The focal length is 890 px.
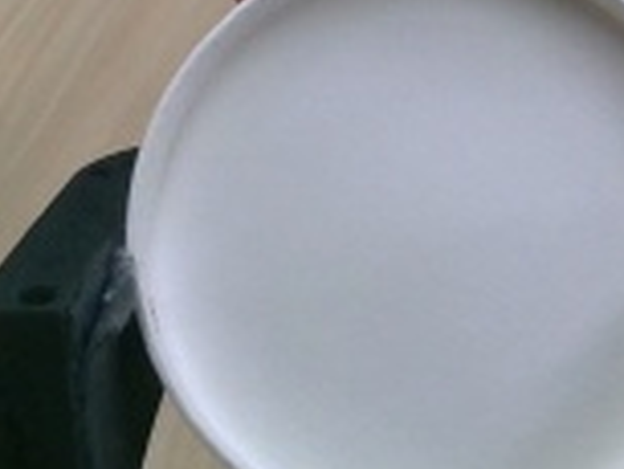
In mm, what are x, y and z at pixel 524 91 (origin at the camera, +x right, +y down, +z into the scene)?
(20, -13, 80)

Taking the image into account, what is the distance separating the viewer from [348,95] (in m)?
0.081

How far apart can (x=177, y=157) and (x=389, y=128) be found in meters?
0.020

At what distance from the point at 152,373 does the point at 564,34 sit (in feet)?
0.168

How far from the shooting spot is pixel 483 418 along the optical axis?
0.264 feet

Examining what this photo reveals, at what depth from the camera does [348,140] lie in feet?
0.267

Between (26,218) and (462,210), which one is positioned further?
(26,218)

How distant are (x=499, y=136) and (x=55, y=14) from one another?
1.076ft

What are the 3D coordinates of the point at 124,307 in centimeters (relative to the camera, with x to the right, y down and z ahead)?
(-1.7, 0.6, 8.0)

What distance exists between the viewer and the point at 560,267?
0.264 feet

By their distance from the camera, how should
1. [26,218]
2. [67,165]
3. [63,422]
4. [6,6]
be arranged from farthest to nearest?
1. [6,6]
2. [67,165]
3. [26,218]
4. [63,422]

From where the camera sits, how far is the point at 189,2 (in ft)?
1.360

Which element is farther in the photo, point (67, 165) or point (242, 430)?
point (67, 165)

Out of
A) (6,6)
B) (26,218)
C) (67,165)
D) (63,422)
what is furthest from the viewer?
(6,6)

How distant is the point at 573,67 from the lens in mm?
80

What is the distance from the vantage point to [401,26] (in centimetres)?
8.1

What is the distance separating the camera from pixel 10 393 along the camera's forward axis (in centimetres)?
7.1

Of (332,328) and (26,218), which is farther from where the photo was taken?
(26,218)

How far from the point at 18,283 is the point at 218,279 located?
0.059 ft

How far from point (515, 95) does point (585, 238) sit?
0.015 metres

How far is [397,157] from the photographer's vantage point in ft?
0.267

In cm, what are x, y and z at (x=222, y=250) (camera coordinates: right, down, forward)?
(-0.8, 0.1, 8.3)
